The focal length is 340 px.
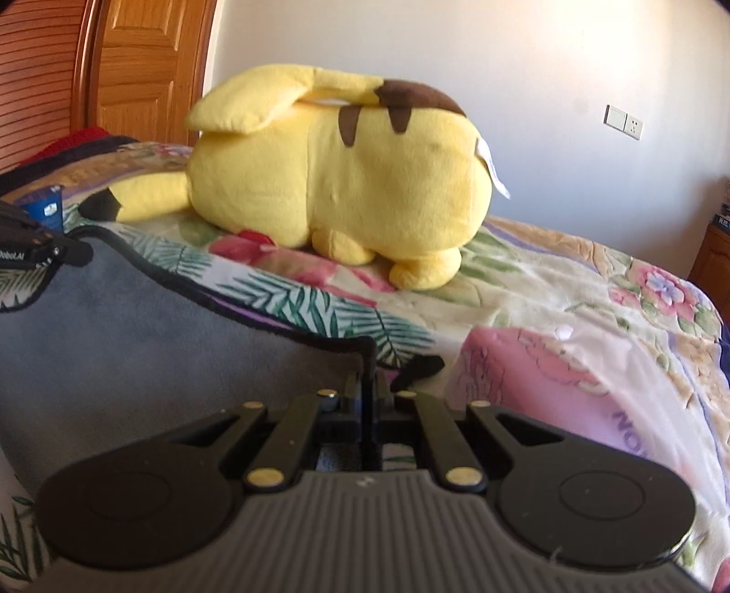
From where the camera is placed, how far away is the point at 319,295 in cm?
26.8

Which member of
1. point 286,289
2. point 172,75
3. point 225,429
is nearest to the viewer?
point 225,429

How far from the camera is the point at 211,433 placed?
72 millimetres

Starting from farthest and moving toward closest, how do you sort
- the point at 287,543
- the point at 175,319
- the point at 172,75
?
the point at 172,75
the point at 175,319
the point at 287,543

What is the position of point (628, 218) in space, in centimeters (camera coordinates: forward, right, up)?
(103.5, 105.9, 32.8)

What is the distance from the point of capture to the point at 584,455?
0.181 ft

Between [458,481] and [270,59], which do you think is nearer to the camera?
[458,481]

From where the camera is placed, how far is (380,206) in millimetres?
328

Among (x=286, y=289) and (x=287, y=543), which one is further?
(x=286, y=289)

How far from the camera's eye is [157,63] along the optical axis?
39.41 inches

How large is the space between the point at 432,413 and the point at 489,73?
135.2 cm

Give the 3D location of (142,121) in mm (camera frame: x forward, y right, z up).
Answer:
(1100, -999, 796)

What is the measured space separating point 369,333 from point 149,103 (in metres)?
1.575

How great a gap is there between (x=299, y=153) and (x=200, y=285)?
182mm

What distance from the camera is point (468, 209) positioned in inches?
12.43

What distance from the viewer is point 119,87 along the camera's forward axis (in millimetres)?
888

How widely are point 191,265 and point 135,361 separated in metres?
0.133

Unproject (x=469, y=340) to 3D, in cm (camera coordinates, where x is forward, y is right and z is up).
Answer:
(17.3, 5.4, -2.1)

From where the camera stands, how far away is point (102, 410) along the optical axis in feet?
0.424

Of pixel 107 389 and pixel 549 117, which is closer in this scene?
pixel 107 389

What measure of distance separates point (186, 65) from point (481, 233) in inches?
63.53

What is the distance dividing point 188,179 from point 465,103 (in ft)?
3.695

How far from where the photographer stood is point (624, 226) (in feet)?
3.463
